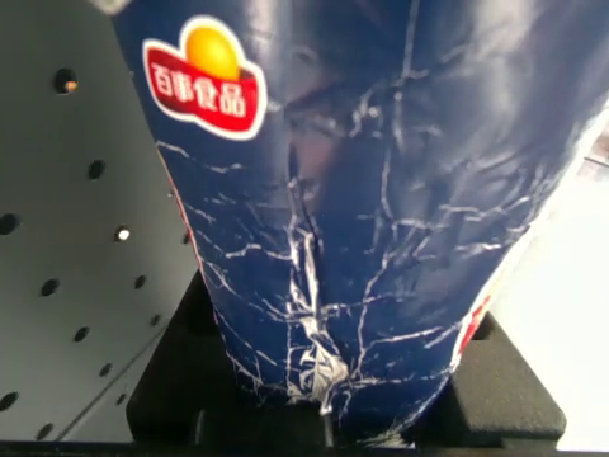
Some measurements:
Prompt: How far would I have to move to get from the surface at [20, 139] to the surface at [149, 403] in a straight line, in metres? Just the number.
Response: 0.057

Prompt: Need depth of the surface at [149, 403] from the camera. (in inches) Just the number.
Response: 2.7

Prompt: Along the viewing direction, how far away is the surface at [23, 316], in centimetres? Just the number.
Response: 10.0

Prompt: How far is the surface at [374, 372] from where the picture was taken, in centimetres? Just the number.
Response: 6.3

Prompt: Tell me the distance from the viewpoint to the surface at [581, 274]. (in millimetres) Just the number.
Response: 319

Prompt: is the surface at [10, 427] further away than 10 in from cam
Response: no

